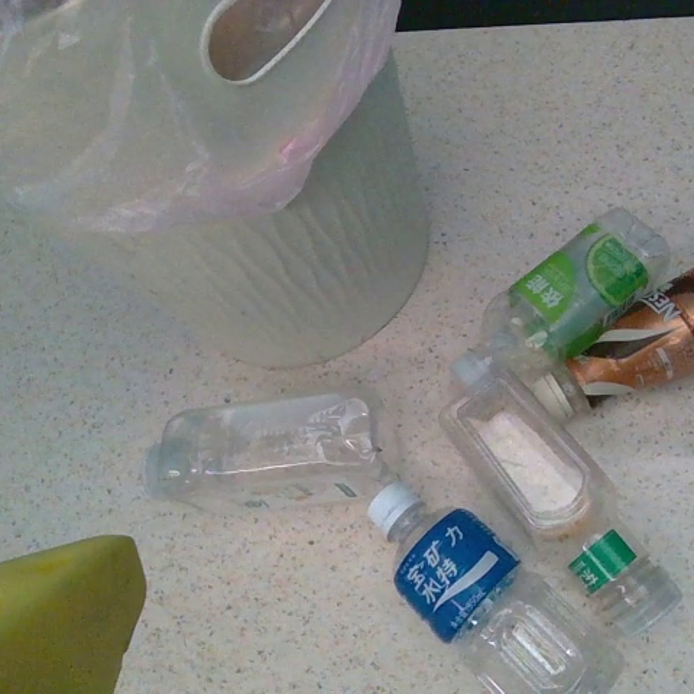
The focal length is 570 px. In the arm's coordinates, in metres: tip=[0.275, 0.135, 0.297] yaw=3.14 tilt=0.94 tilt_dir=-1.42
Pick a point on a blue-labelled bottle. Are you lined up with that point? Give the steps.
Blue-labelled bottle: pixel (454, 576)
Spot straight below the gripper: (511, 612)
Gap right in the picture ≈ -0.028 m
Gap up in the picture ≈ 0.018 m
Picture right, in the arm's axes = (cos(yaw), sin(yaw)) = (cos(3.14), sin(3.14)) = (-1.000, 0.002)
Picture up, in the arm's axes = (-sin(yaw), cos(yaw)) = (-0.002, -1.000)
Move = gap right · picture right + gap up · picture up = -0.028 · (-1.000, 0.002) + 0.018 · (-0.002, -1.000) = (0.028, -0.018) m
Target = tip + move = (0.275, 0.135) + (0.028, -0.018) = (0.303, 0.117) m
Length of the move = √(0.028² + (-0.018)²) = 0.033 m
Lined up (within 0.02 m)? 0.033 ≥ 0.02, so no
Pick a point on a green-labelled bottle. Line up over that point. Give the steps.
Green-labelled bottle: pixel (583, 284)
Spot straight below the gripper: (511, 612)
Gap right in the picture ≈ 0.062 m
Gap up in the picture ≈ 0.191 m
Picture right, in the arm's axes = (cos(yaw), sin(yaw)) = (cos(3.14), sin(3.14)) = (-1.000, 0.002)
Picture up, in the arm's axes = (-sin(yaw), cos(yaw)) = (-0.002, -1.000)
Move = gap right · picture right + gap up · picture up = 0.062 · (-1.000, 0.002) + 0.191 · (-0.002, -1.000) = (-0.062, -0.191) m
Target = tip + move = (0.275, 0.135) + (-0.062, -0.191) = (0.213, -0.056) m
Length of the move = √((-0.062)² + (-0.191)²) = 0.201 m
Already lined up (within 0.02 m)? 0.201 ≥ 0.02, so no
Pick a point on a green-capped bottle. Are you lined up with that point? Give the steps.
Green-capped bottle: pixel (532, 470)
Spot straight below the gripper: (511, 612)
Gap right in the picture ≈ 0.018 m
Gap up in the picture ≈ 0.074 m
Picture right, in the arm's axes = (cos(yaw), sin(yaw)) = (cos(3.14), sin(3.14)) = (-1.000, 0.002)
Picture up, in the arm's axes = (-sin(yaw), cos(yaw)) = (-0.002, -1.000)
Move = gap right · picture right + gap up · picture up = 0.018 · (-1.000, 0.002) + 0.074 · (-0.002, -1.000) = (-0.018, -0.074) m
Target = tip + move = (0.275, 0.135) + (-0.018, -0.074) = (0.257, 0.061) m
Length of the move = √((-0.018)² + (-0.074)²) = 0.076 m
Lined up (within 0.02 m)? 0.076 ≥ 0.02, so no
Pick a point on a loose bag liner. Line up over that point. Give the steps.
Loose bag liner: pixel (237, 159)
Spot straight below the gripper: (511, 612)
Gap right in the picture ≈ -0.085 m
Gap up in the picture ≈ 0.164 m
Picture right, in the arm's axes = (cos(yaw), sin(yaw)) = (cos(3.14), sin(3.14)) = (-1.000, 0.002)
Picture up, in the arm's axes = (-sin(yaw), cos(yaw)) = (-0.002, -1.000)
Move = gap right · picture right + gap up · picture up = -0.085 · (-1.000, 0.002) + 0.164 · (-0.002, -1.000) = (0.085, -0.164) m
Target = tip + move = (0.275, 0.135) + (0.085, -0.164) = (0.360, -0.029) m
Length of the move = √(0.085² + (-0.164)²) = 0.185 m
Already lined up (within 0.02 m)? 0.185 ≥ 0.02, so no
